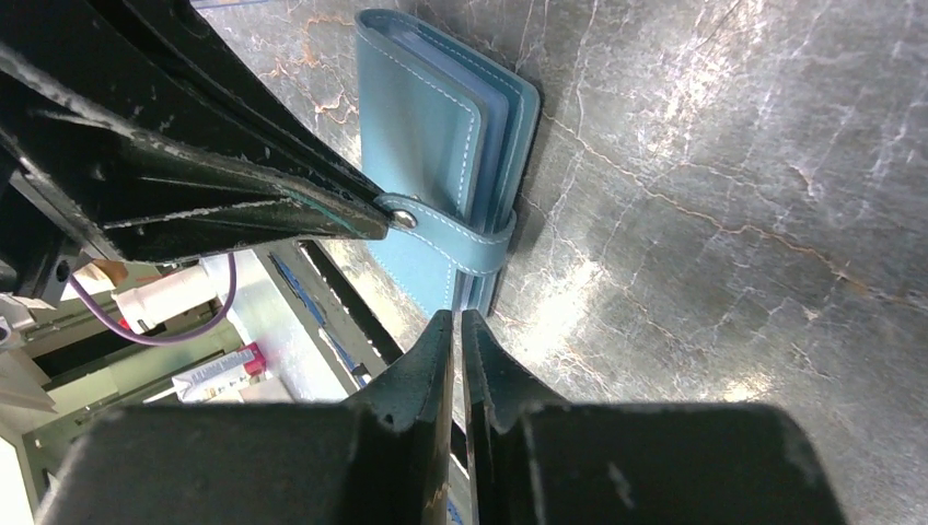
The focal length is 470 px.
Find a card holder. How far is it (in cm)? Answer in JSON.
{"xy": [449, 108], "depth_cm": 13.8}
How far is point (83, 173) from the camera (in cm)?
11.0
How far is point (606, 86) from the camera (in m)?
0.12
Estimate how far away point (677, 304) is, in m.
0.13
